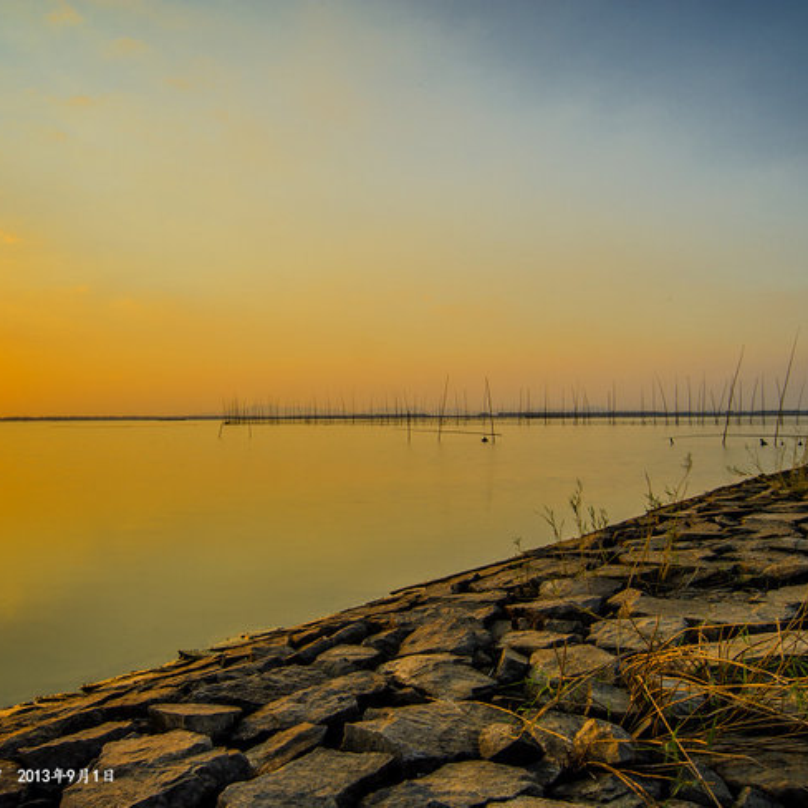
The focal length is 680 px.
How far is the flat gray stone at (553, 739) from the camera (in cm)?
253.7
